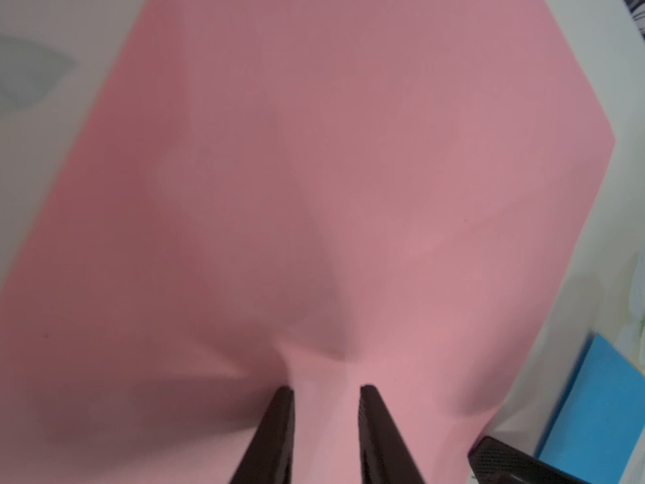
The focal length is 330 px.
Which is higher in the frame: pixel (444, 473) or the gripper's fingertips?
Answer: The gripper's fingertips.
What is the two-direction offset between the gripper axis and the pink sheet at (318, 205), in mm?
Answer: 3 mm left, 51 mm up.
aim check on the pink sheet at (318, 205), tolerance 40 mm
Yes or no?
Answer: No.
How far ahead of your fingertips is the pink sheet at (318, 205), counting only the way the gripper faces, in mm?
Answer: 19 mm.
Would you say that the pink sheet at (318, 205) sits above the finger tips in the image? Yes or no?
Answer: Yes.
